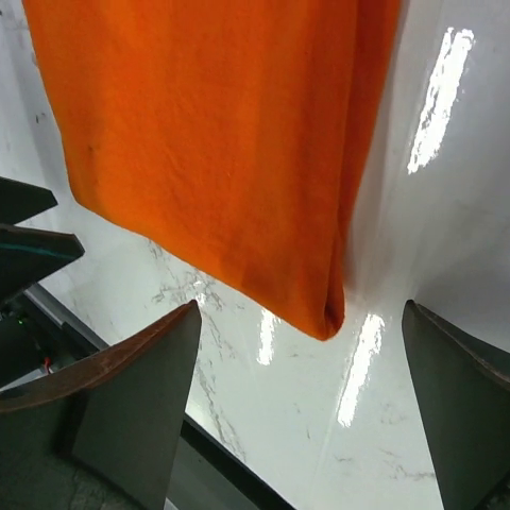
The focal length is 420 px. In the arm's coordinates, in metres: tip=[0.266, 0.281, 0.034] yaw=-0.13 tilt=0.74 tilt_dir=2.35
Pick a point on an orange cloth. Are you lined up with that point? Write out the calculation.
Orange cloth: pixel (217, 119)
Where the gripper would land if it went straight down: (313, 304)
Gap right in the image: about -0.044 m
Gap up in the image: about 0.064 m
Image right, in the arm's axes = (cos(yaw), sin(yaw)) = (cos(-0.13), sin(-0.13)) = (0.992, -0.130)
Image up, in the arm's axes = (-sin(yaw), cos(yaw)) = (0.130, 0.992)
Move = gap right * image right + gap up * image up = -0.044 * (0.992, -0.130) + 0.064 * (0.130, 0.992) = (-0.035, 0.069) m
Target = tip + move = (0.266, 0.281) + (-0.035, 0.069) = (0.231, 0.350) m
Distance to move = sqrt((-0.035)^2 + 0.069^2) = 0.077 m
Lined up (within 0.02 m)? 0.077 >= 0.02, so no
